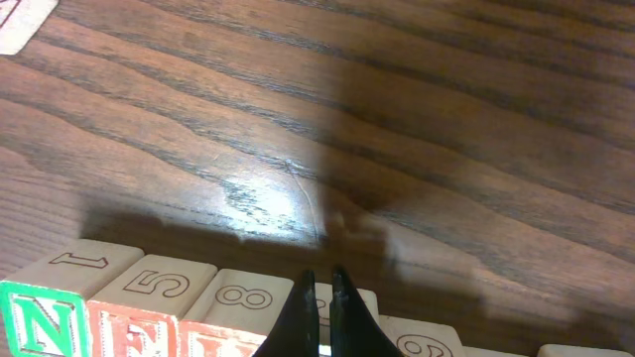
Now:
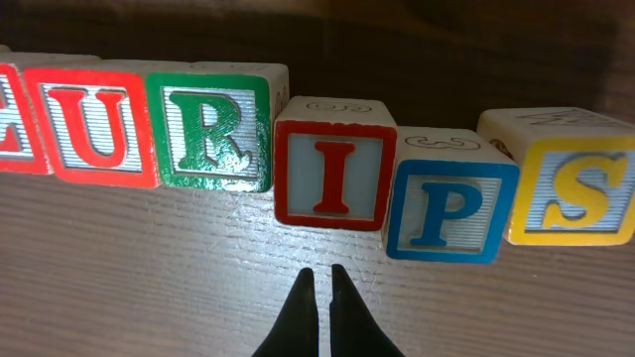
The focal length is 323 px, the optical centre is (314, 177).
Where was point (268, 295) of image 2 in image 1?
out of view
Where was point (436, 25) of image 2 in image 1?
[504, 277]
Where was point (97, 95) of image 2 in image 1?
[235, 346]
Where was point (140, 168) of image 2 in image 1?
out of view
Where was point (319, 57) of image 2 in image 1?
[403, 288]
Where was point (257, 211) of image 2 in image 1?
out of view
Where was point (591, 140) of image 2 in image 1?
out of view
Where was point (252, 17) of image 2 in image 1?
[350, 254]
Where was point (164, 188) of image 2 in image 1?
out of view
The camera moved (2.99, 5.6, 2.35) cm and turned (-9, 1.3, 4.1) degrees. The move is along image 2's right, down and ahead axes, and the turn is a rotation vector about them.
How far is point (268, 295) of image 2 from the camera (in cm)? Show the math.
In image 1: out of view, so can't triangulate
Depth: about 13.8 cm
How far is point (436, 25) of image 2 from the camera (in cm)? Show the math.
In image 1: (504, 277)
Lens distortion: small
With the camera's turn undone = (504, 277) rotated by (9, -1.3, -4.1) degrees = (493, 210)
Parallax in y = 210 - 25 = 185 px
Pixels from centre = 210 - 177 = 33 px
Depth = (focal length * move down - pixels from centre * move ahead) / parallax = (323 * 5.6 - 33 * 2.35) / 185 = (1808.8 - 77.55) / 185 = 1731.25 / 185 = 9.4 cm
